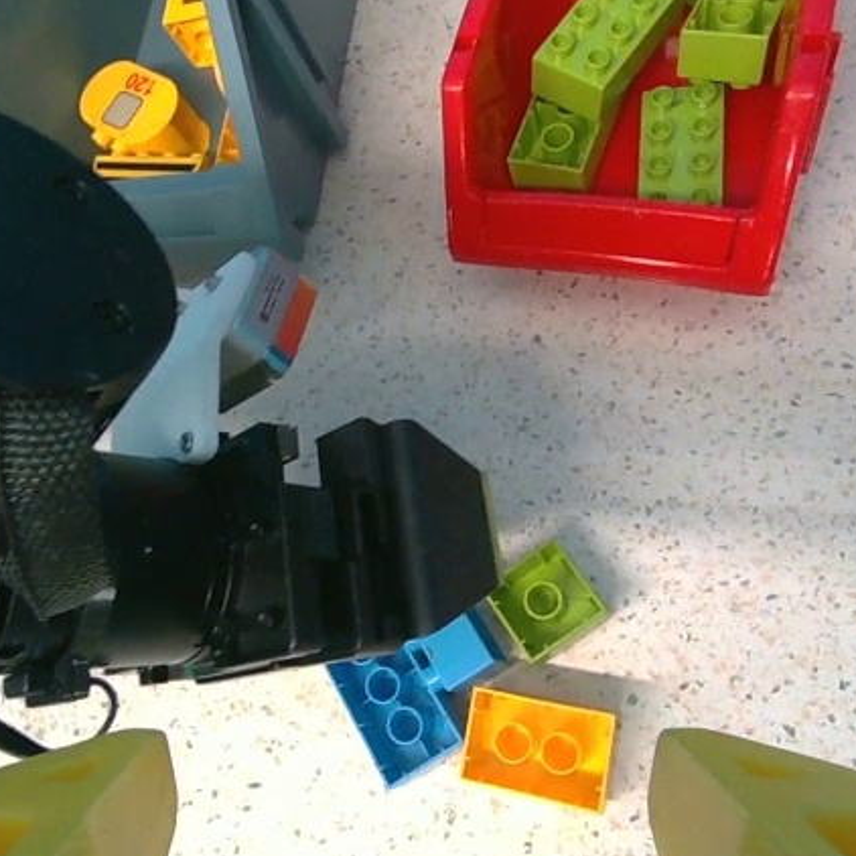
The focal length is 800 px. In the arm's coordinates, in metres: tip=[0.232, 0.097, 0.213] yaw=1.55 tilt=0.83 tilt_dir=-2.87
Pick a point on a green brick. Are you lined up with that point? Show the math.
Green brick: at (682, 134)
Spot straight below the gripper: (579, 746)
Error right in the picture ≈ 0.060 m
Error up in the picture ≈ 0.230 m
Picture right, in the arm's axes = (cos(yaw), sin(yaw)) = (cos(1.55), sin(1.55)) = (0.021, 1.000)
Picture up, in the arm's axes = (-sin(yaw), cos(yaw)) = (-1.000, 0.021)
Move = error right × picture right + error up × picture up = 0.060 × (0.021, 1.000) + 0.230 × (-1.000, 0.021) = (-0.229, 0.065) m
Goal = tip + move = (0.232, 0.097) + (-0.229, 0.065) = (0.003, 0.162) m
Length of the move = √((-0.229)² + 0.065²) = 0.238 m
Lined up (within 0.02 m)? 0.238 ≥ 0.02, so no
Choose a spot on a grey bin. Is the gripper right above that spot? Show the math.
Grey bin: at (15, 47)
Spot straight below the gripper: (579, 746)
Error right in the picture ≈ -0.222 m
Error up in the picture ≈ 0.306 m
Picture right, in the arm's axes = (cos(yaw), sin(yaw)) = (cos(1.55), sin(1.55)) = (0.021, 1.000)
Picture up, in the arm's axes = (-sin(yaw), cos(yaw)) = (-1.000, 0.021)
Move = error right × picture right + error up × picture up = -0.222 × (0.021, 1.000) + 0.306 × (-1.000, 0.021) = (-0.311, -0.216) m
Goal = tip + move = (0.232, 0.097) + (-0.311, -0.216) = (-0.079, -0.119) m
Length of the move = √((-0.311)² + (-0.216)²) = 0.379 m
Lined up (within 0.02 m)? 0.379 ≥ 0.02, so no
